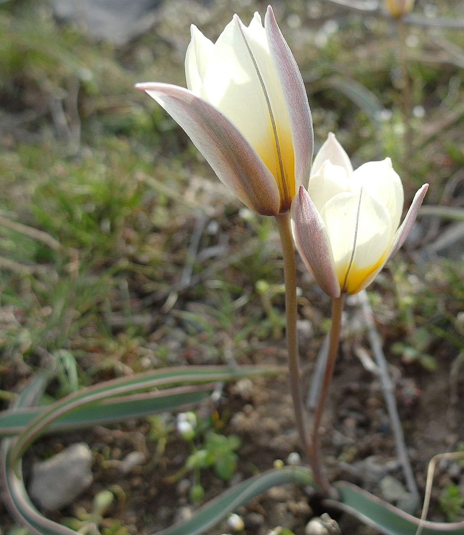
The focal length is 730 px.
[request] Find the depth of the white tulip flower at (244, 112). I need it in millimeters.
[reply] 130
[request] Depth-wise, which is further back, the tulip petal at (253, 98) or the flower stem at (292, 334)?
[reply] flower stem
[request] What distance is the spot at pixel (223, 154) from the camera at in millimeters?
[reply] 128
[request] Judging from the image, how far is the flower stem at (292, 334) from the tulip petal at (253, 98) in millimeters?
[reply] 50
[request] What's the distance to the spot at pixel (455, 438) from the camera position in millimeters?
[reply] 196
